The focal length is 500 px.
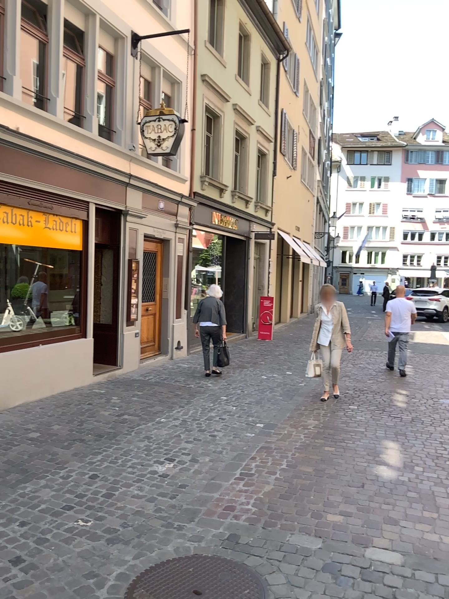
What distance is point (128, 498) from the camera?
359 cm

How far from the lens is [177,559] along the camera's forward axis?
2.86 meters

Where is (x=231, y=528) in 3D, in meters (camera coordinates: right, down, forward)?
(0.04, 1.48, 3.21)

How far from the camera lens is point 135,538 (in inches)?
121

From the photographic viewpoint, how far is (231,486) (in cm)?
386

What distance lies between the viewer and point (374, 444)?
4.91 metres

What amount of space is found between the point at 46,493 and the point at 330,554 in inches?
79.5

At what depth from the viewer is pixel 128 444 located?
4.70 metres

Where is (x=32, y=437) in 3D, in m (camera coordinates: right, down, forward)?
(-1.82, 1.32, 4.72)

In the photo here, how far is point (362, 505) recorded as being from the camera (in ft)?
11.7

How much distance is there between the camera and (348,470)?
4230 millimetres

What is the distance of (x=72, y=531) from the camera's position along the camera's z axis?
10.2 ft

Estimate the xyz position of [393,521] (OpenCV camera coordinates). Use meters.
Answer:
(1.12, 1.49, 3.33)

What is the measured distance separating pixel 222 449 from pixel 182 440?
17.7 inches
